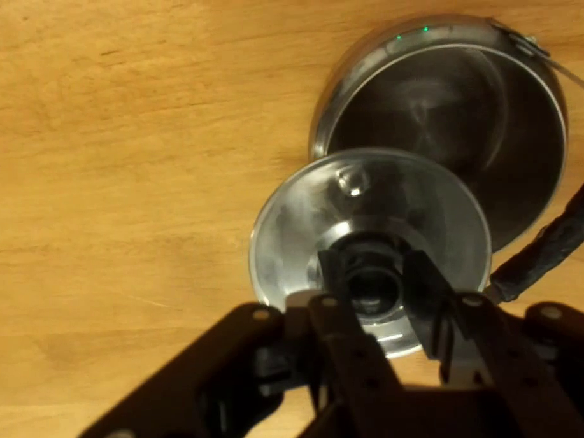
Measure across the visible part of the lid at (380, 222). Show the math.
True size ~ 8.8 cm
Edge pixels: (251, 235), (482, 212)
Apparent size = sqrt((482 - 251)**2 + (235 - 212)**2) = 232 px
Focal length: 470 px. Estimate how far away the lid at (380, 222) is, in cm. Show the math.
Distance = focal length * true size / apparent size = 470 * 8.8 / 232 = 17.8 cm
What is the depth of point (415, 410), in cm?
7.9
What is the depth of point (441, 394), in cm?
9.5
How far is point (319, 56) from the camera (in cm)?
24.4
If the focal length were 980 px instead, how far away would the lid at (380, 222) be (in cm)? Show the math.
Distance = focal length * true size / apparent size = 980 * 8.8 / 232 = 37.2 cm
